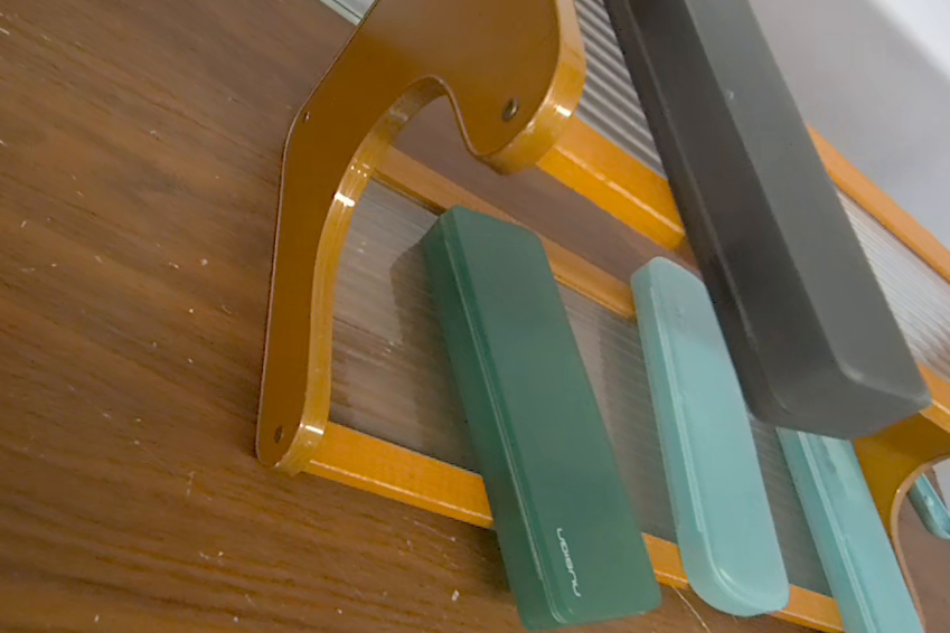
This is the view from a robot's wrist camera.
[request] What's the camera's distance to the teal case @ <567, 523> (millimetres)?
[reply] 326 mm
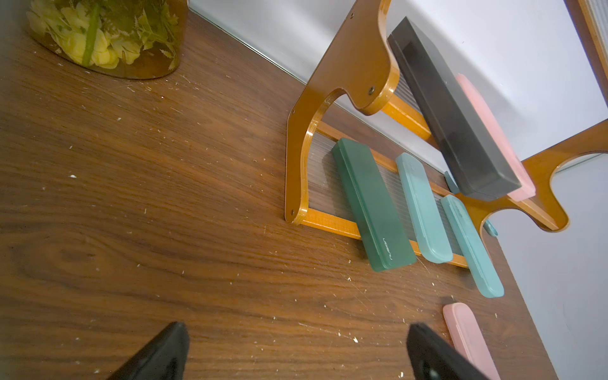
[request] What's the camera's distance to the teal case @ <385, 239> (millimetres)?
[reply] 280 mm
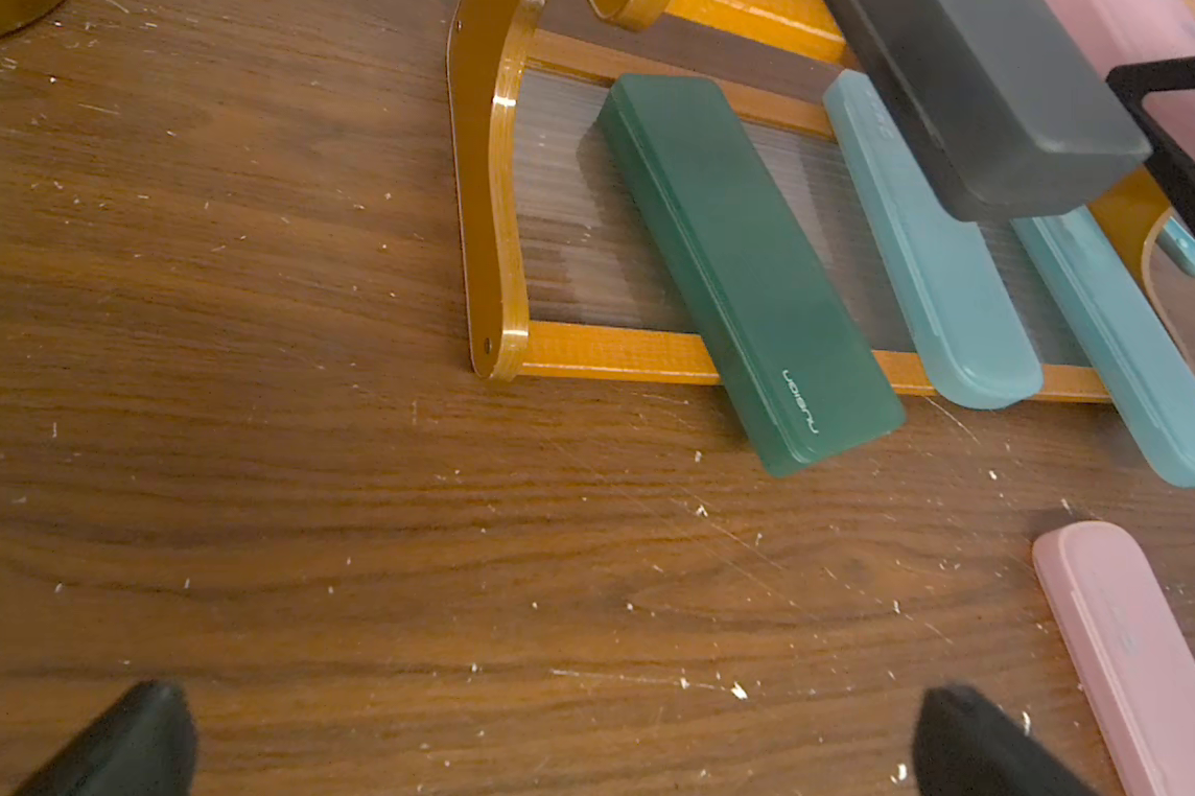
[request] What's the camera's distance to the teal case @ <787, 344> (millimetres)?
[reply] 306 mm
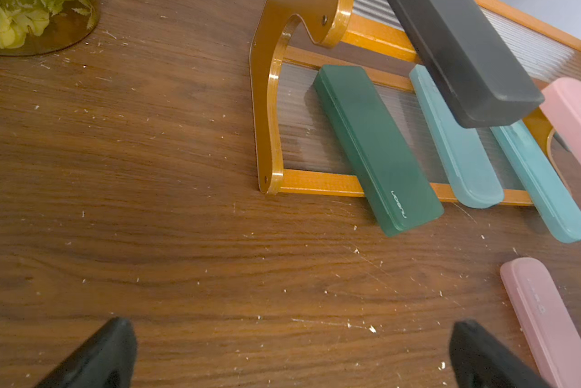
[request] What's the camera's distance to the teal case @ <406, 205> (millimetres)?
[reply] 302 mm
